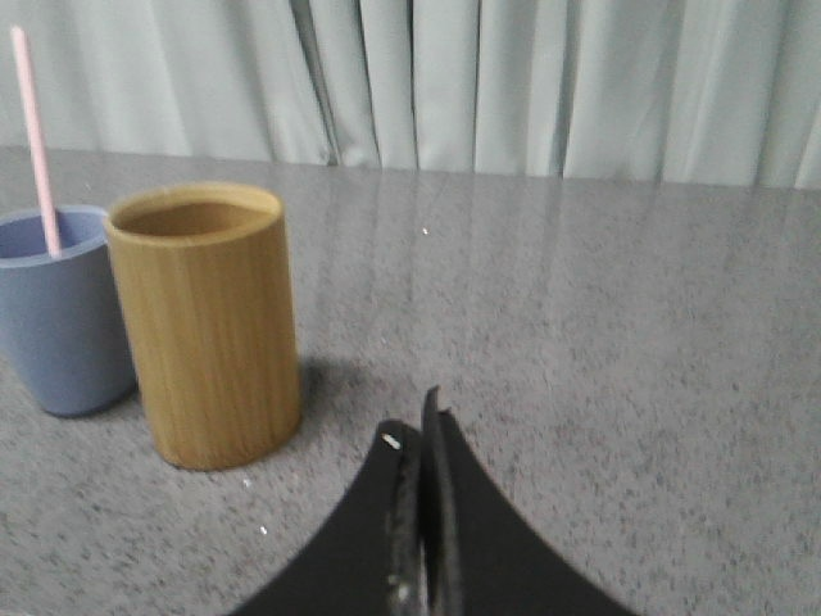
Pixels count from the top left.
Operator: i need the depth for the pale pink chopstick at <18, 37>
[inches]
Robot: 14.1 inches
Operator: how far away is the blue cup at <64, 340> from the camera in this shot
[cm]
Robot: 33.4 centimeters
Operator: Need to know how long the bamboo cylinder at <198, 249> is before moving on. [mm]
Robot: 147 millimeters
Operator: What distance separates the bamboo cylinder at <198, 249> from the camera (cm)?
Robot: 26.9 centimeters
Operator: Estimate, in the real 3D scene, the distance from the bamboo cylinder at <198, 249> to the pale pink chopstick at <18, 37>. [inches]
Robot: 8.0 inches
